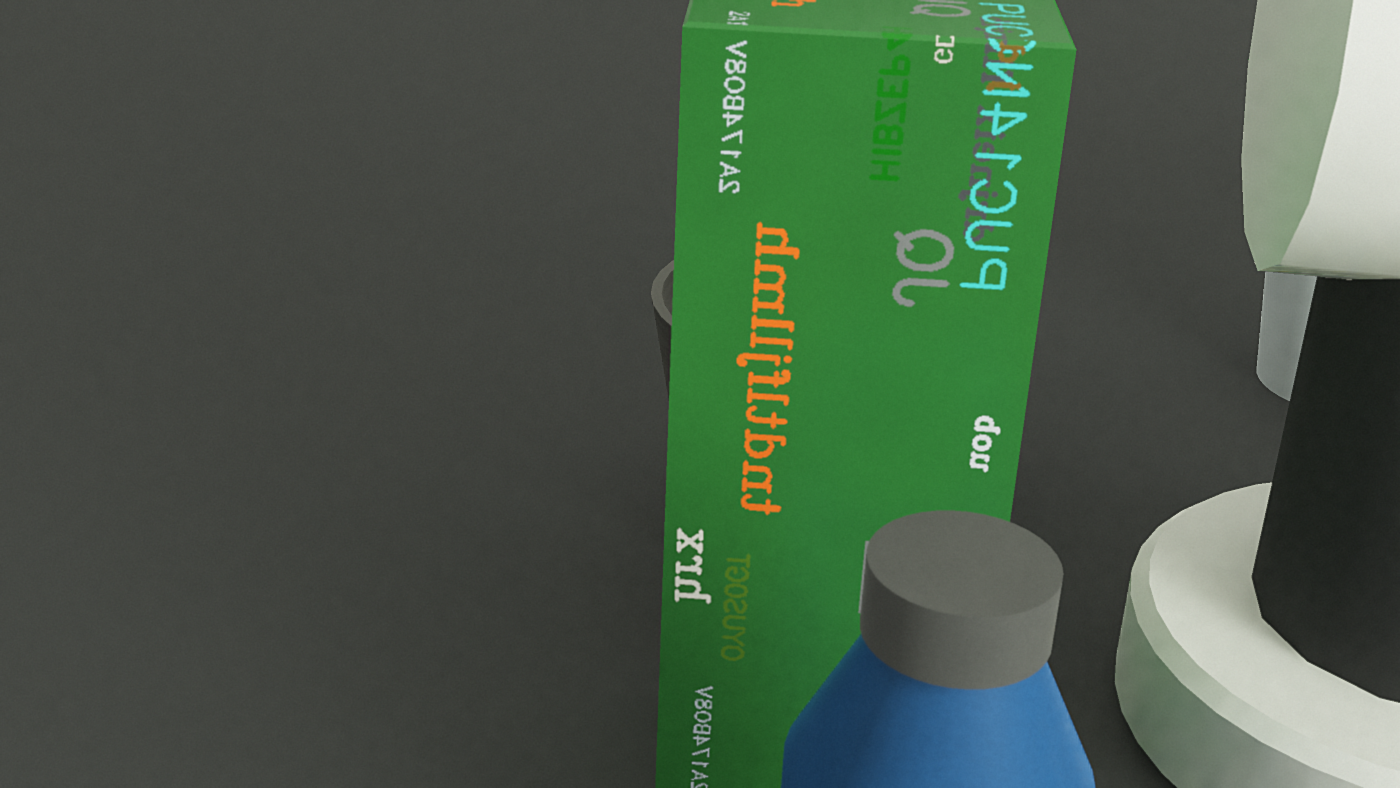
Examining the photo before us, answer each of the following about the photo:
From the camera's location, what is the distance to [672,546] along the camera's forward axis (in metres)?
0.350

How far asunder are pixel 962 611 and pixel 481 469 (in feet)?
1.012

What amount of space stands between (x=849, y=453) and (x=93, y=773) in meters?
0.203

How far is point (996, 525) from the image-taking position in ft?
0.917

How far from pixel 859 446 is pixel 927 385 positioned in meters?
0.018

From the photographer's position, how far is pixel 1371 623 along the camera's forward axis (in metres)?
0.397

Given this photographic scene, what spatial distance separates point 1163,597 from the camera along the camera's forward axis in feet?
1.427

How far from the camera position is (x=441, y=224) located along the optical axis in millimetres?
724

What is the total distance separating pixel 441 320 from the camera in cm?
64.2

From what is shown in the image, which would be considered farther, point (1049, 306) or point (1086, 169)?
point (1086, 169)

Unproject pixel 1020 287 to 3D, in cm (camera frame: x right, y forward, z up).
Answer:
(5.8, 31.9, 1.9)

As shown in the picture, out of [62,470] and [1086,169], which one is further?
[1086,169]

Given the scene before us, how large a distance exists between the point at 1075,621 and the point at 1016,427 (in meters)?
0.169

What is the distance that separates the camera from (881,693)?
27.0cm

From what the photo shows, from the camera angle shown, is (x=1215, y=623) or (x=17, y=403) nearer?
(x=1215, y=623)

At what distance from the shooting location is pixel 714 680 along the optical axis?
364 millimetres

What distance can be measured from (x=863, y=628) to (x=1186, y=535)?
0.215m

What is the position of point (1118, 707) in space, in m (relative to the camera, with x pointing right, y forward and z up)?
(0.107, 0.452, -0.080)

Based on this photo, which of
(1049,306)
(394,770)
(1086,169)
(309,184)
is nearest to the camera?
(394,770)

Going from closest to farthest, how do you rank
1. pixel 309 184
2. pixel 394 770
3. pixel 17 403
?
pixel 394 770
pixel 17 403
pixel 309 184

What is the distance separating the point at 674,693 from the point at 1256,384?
0.332 meters

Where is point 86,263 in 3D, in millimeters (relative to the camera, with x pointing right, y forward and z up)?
(-235, 675, 50)

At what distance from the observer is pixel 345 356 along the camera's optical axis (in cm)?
61.3
